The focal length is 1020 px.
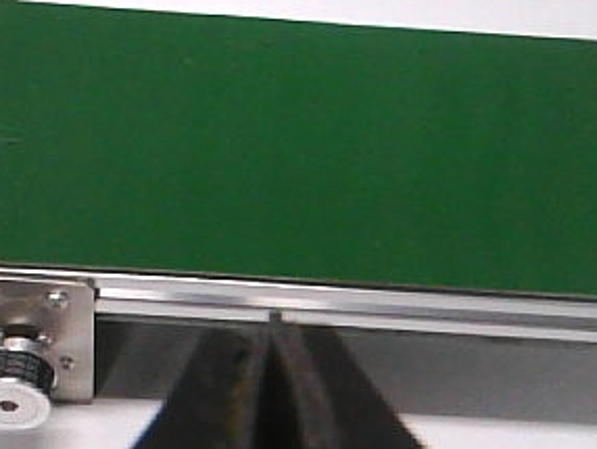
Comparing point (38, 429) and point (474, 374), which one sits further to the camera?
point (474, 374)

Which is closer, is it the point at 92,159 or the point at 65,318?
the point at 65,318

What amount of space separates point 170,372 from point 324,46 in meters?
0.151

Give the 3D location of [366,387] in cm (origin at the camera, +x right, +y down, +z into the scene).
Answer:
(0.6, 1.5, 9.9)

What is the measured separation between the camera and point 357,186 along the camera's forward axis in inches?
14.95

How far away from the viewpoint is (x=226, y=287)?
0.343 meters

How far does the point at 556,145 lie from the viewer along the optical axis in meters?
0.407

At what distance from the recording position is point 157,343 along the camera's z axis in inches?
16.01

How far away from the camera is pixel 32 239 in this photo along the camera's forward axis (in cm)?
34.4

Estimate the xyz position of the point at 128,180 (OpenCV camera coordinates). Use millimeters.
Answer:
(-62, -16, 368)

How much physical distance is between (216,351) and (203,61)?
324 millimetres

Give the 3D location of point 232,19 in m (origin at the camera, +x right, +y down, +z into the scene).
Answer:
(-0.029, -0.089, 0.442)

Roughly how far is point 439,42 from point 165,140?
136 mm

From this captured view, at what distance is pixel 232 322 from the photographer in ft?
1.187

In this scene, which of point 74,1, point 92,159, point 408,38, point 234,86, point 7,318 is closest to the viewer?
point 7,318

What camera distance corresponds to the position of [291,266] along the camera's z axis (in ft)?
1.144

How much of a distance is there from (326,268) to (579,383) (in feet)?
0.428

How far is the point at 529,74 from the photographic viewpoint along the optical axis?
1.436 feet

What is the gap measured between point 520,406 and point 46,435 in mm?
179

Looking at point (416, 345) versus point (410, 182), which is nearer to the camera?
point (410, 182)

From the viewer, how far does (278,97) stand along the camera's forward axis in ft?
1.347

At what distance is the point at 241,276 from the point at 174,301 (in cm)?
2.4

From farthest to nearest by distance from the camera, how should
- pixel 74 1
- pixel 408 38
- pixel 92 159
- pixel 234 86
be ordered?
pixel 74 1
pixel 408 38
pixel 234 86
pixel 92 159
